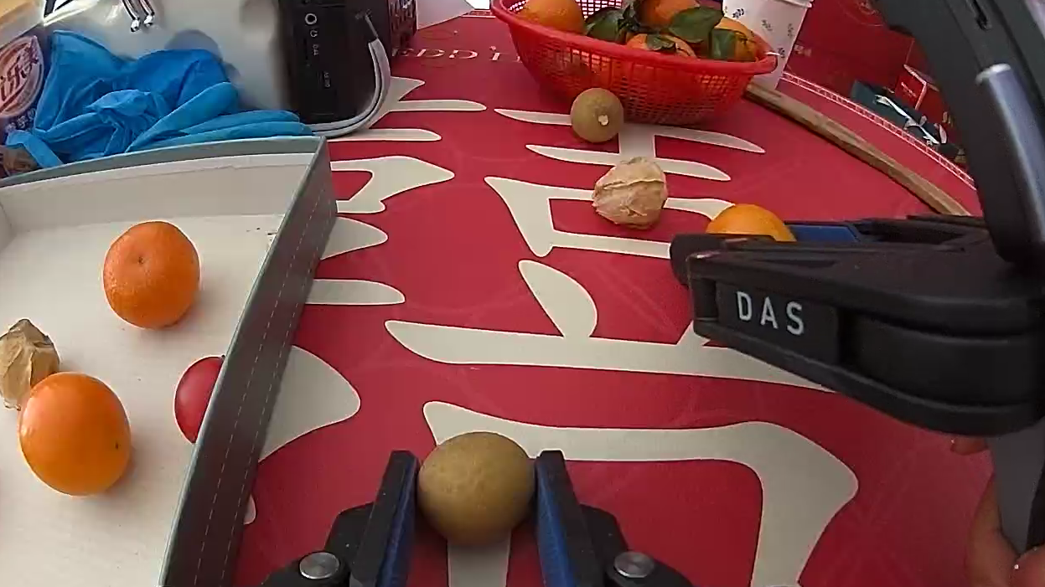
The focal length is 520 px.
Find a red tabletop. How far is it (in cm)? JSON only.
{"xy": [570, 354], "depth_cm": 15.4}
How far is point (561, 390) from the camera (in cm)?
14.6
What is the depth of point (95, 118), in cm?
19.0
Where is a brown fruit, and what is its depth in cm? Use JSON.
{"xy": [474, 499], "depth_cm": 10.4}
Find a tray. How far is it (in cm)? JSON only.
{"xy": [286, 288], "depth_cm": 14.4}
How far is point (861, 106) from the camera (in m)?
0.319
